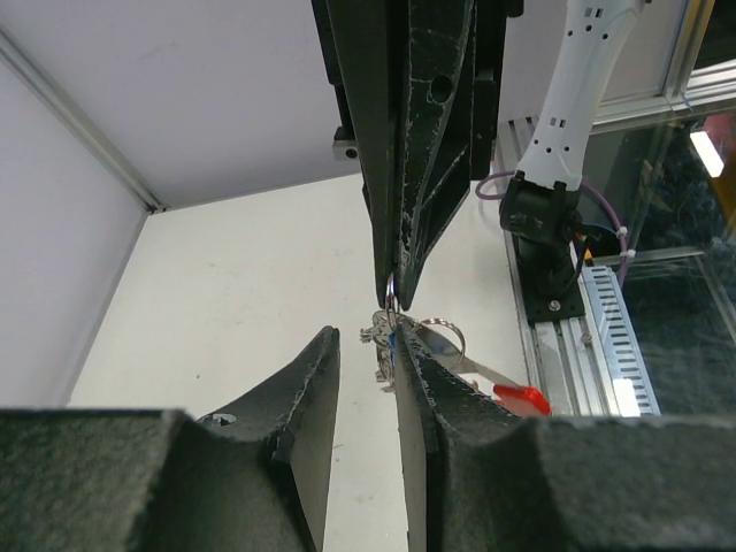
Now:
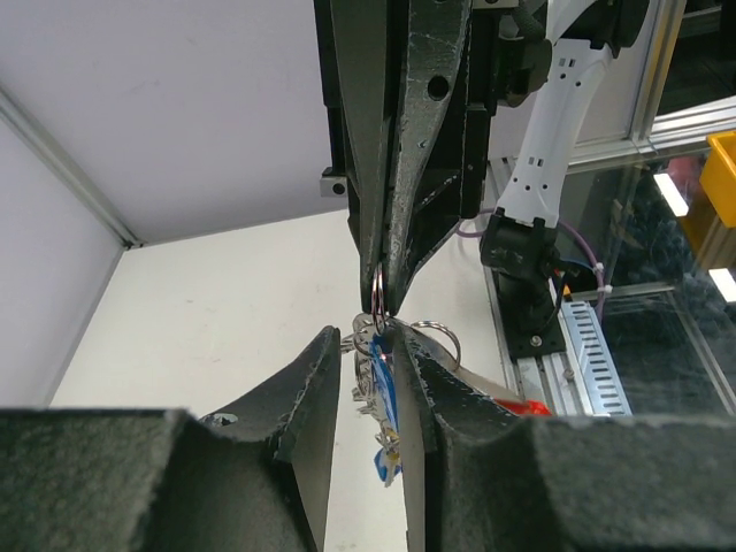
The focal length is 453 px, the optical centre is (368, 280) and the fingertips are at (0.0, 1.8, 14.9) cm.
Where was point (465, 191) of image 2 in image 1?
[474, 160]
